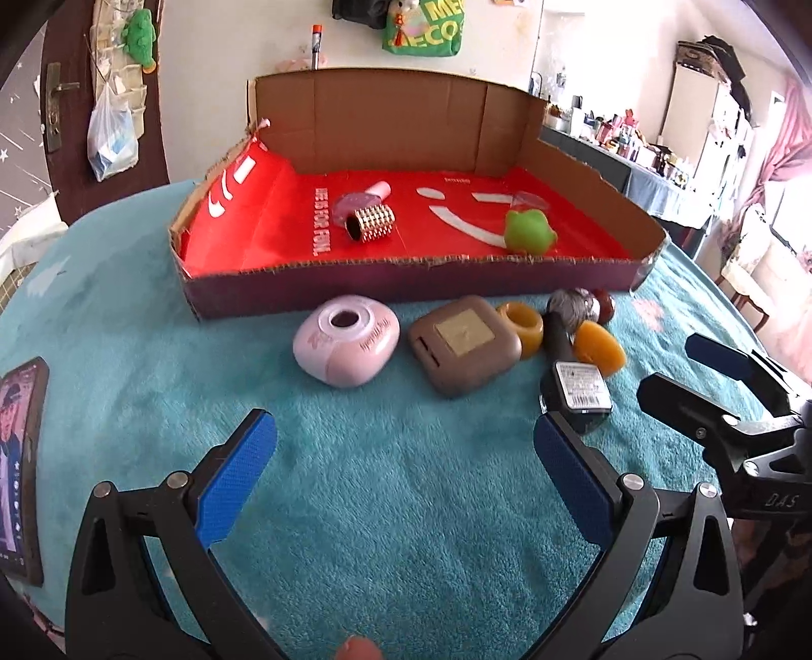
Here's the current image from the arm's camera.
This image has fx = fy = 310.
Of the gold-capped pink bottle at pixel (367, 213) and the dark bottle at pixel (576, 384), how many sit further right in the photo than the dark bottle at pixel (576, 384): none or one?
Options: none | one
none
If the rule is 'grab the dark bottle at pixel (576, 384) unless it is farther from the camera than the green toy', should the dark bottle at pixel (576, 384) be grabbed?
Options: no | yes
yes
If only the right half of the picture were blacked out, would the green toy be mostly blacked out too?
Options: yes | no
yes
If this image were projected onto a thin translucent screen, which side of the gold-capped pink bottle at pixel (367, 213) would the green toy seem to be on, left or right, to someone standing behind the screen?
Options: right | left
left
